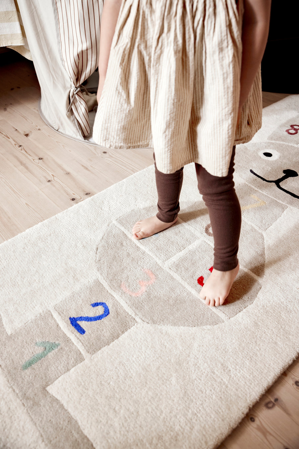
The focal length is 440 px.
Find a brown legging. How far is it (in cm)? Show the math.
Position in the image: (215, 205)
Edges: (153, 153), (237, 264)
Span in the image = sqrt((237 - 153)**2 + (264 - 153)**2) = 139 px
Actual span ~ 35.0 cm
Distance from the camera = focal length * actual span / span in the image = 440 * 35.0 / 139 = 110.8 cm
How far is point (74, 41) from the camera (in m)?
1.63
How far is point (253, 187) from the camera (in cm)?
157.8
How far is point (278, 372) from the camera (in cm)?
106.8
